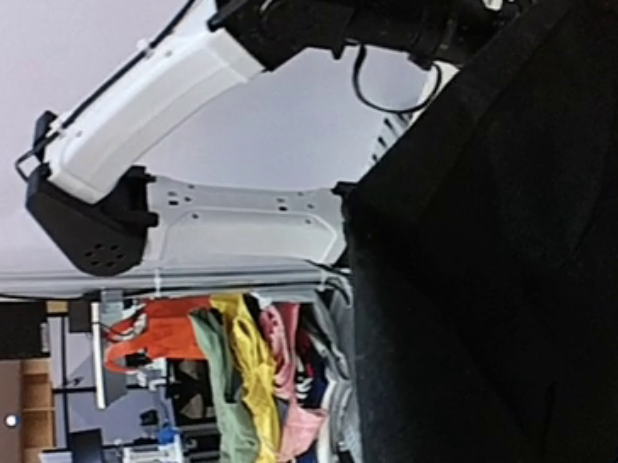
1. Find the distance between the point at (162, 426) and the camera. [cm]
The depth is 377 centimeters.
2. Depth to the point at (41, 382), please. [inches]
Estimated at 194 inches.
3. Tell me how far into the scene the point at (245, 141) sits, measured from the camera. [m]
Depth: 0.76 meters.
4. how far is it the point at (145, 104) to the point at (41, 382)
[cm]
Just about 535 centimeters.
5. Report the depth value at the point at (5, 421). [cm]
457 centimeters or so.
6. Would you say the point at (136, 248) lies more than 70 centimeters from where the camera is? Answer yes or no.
No.
